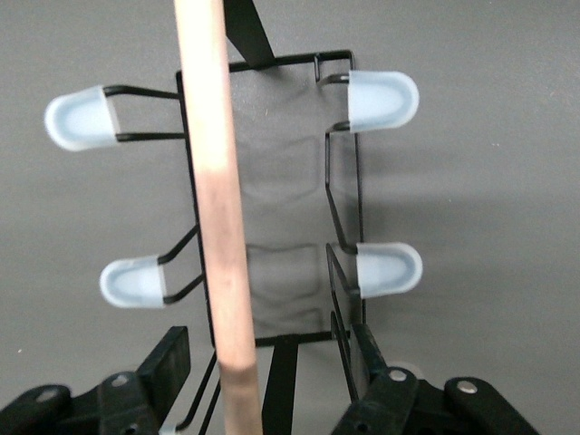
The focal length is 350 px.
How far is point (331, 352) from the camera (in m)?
0.307
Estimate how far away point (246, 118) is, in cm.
27.2
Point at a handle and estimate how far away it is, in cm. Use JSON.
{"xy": [217, 199], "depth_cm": 10.5}
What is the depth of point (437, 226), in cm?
28.1
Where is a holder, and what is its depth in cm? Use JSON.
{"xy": [246, 32], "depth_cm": 18.1}
